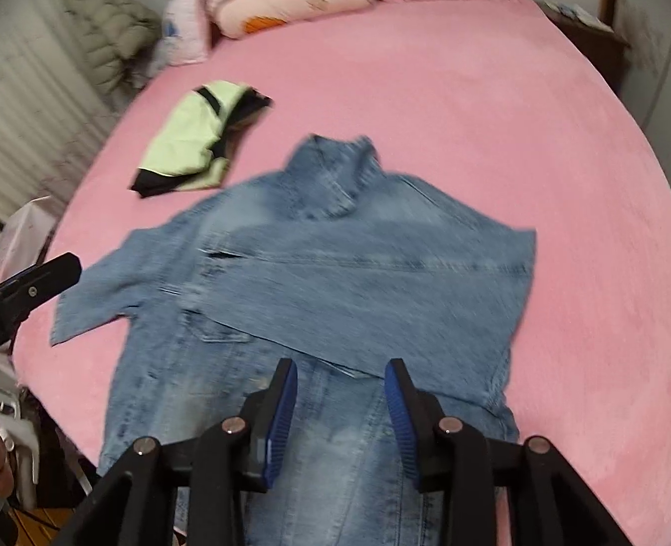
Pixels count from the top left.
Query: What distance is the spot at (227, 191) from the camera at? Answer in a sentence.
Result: The distance from the camera to the spot at (227, 191) is 484 millimeters.
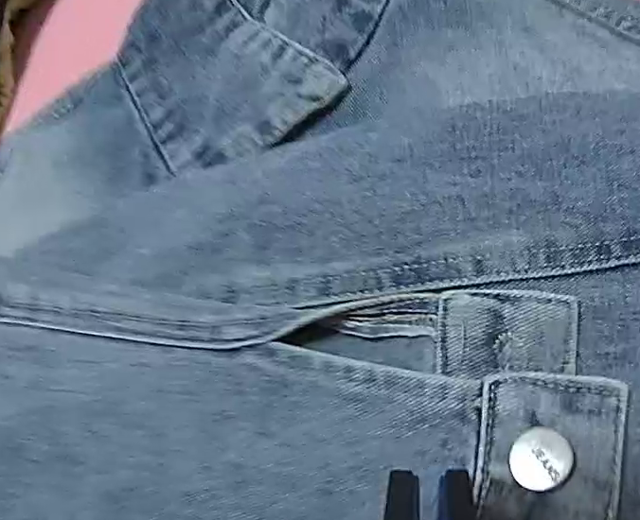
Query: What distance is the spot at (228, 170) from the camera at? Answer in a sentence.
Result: The distance from the camera to the spot at (228, 170) is 215 millimeters.
